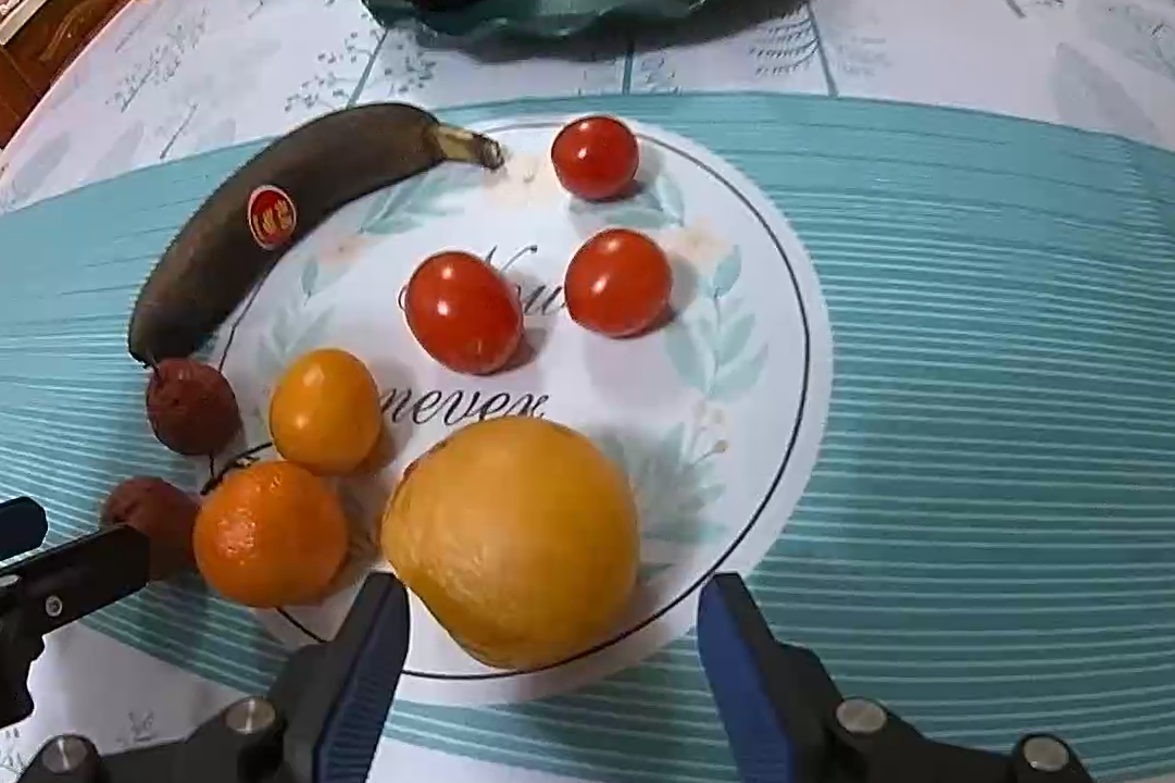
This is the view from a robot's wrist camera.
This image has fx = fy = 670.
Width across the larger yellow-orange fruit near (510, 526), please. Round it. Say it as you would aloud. two inches
